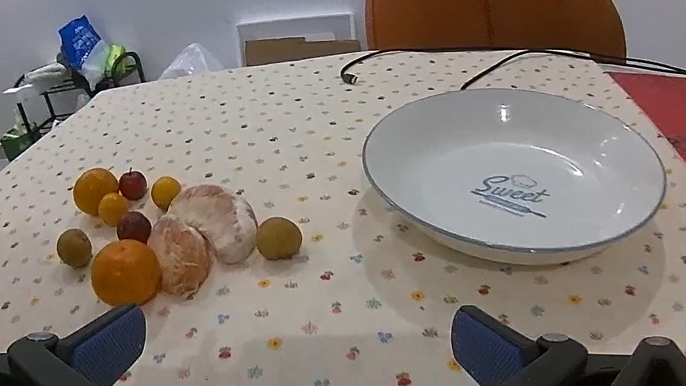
Compared with the left side of the image, does the right side show less or more of the orange located at column 127, row 271? Answer: less
In a horizontally flipped copy of this photo, is the yellow-green round fruit located at column 280, row 239 to the right or left of the orange located at column 127, row 271? Answer: left
Panning which way, right or left, would bring the white plate located at column 505, row 176 through the centre of the view before it exits? Answer: right
